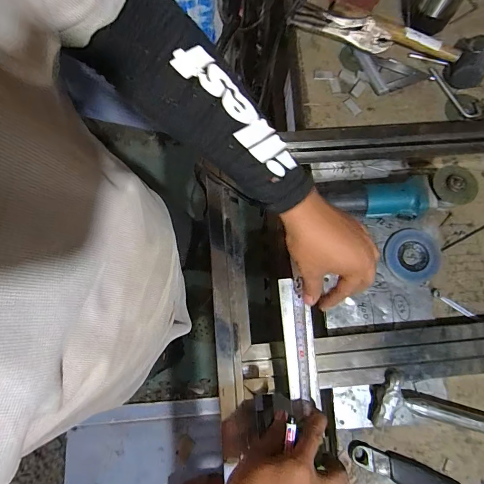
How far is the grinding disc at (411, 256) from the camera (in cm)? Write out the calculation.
Opposite edges: (382, 256), (441, 256)
Physical size parallel to the image plane ≈ 10.6 cm
Size in pixels = 441 − 382 = 59 px
Focal length ≈ 340 px
Distance = focal length × physical size / size in pixels = 340 × 10.6 / 59 = 61.1 cm
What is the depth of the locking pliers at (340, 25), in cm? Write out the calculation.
Opposite edges: (292, 8), (392, 43)
Physical size parallel to the image plane ≈ 22.4 cm
Size in pixels = √((392 − 292)² + (43 − 8)²) = 106 px
Distance = focal length × physical size / size in pixels = 340 × 22.4 / 106 = 71.8 cm
